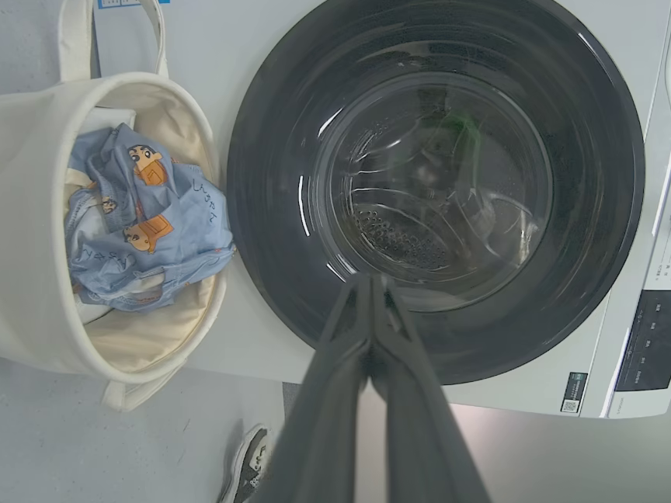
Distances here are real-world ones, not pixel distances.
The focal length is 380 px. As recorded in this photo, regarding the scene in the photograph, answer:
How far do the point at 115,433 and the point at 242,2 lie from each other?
701 mm

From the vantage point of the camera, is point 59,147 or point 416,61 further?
point 416,61

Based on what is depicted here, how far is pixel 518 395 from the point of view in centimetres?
52.5

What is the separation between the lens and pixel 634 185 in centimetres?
38.6

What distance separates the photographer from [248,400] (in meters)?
1.188

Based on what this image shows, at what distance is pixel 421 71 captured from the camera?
45.4 cm

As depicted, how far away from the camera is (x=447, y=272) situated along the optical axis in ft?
1.679

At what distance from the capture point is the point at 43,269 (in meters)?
0.325

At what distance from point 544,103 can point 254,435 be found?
1.241 m

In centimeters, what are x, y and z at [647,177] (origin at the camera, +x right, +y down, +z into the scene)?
(36.9, -8.8, 40.6)

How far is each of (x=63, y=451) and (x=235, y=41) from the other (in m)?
0.626

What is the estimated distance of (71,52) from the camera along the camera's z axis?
0.342 meters

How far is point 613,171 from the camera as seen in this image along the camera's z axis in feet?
1.295

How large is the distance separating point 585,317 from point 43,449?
29.14 inches

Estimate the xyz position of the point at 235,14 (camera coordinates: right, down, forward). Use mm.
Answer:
(-125, -298, 484)

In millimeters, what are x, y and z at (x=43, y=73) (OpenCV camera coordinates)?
(-374, -229, 513)

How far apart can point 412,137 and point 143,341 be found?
16.29 inches

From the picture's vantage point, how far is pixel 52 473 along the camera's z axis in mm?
578

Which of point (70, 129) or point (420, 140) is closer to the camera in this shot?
point (70, 129)

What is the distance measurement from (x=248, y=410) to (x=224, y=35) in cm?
103.7
